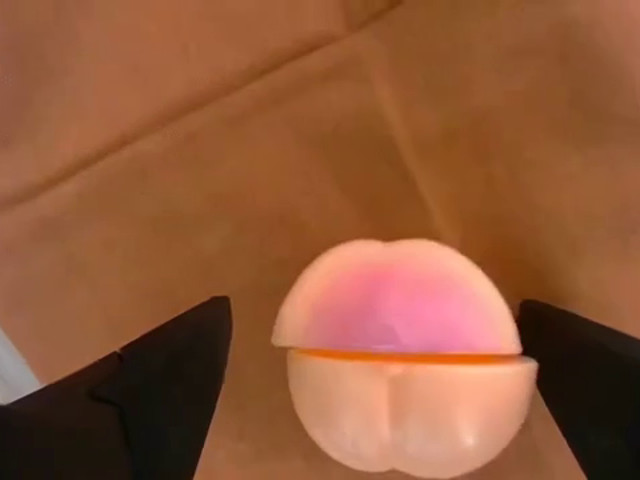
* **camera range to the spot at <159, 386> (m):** 0.070
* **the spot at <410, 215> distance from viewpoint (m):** 0.113
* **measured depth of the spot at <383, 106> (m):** 0.107
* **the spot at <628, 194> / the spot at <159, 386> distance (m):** 0.117
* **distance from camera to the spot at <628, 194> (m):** 0.108
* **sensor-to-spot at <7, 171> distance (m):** 0.114
